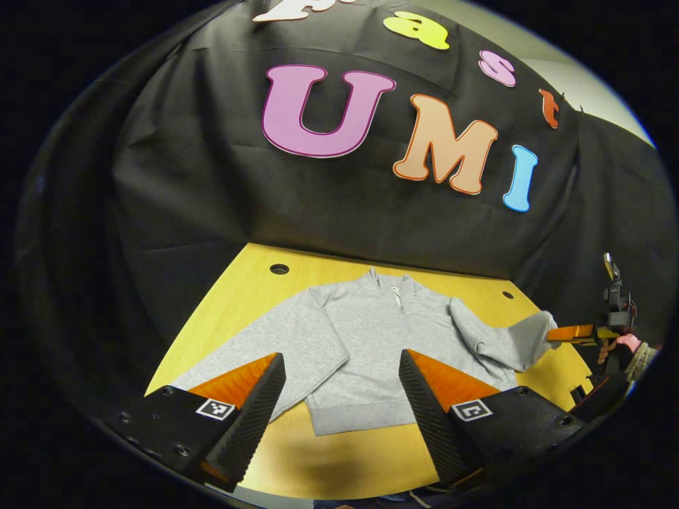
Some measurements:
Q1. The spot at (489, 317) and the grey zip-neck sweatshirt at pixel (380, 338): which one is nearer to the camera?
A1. grey zip-neck sweatshirt at pixel (380, 338)

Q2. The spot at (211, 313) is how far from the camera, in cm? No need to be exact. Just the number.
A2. 39

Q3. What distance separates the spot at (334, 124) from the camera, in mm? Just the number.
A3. 485

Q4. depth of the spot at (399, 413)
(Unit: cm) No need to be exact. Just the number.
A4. 26

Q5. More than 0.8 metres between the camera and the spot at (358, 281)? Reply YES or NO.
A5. NO

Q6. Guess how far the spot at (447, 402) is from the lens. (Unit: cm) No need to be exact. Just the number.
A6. 7

